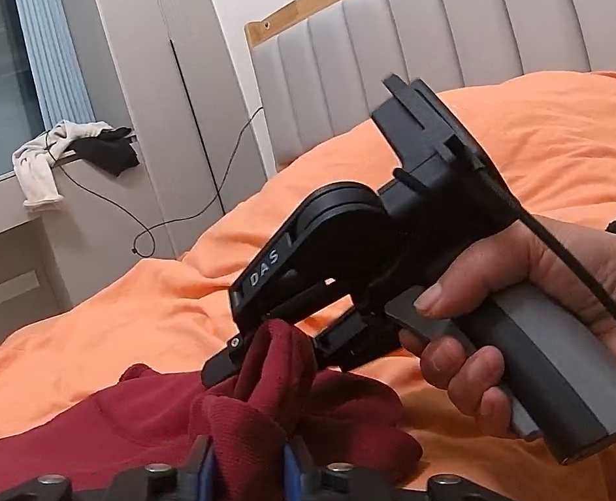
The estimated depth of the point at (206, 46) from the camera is 219.4 centimetres.
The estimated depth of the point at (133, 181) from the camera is 198.5 centimetres.
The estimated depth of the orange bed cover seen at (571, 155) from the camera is 54.1 centimetres.
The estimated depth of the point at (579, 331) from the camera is 17.9 centimetres.
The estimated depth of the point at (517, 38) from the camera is 101.4 centimetres.
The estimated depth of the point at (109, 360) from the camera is 46.9 centimetres.
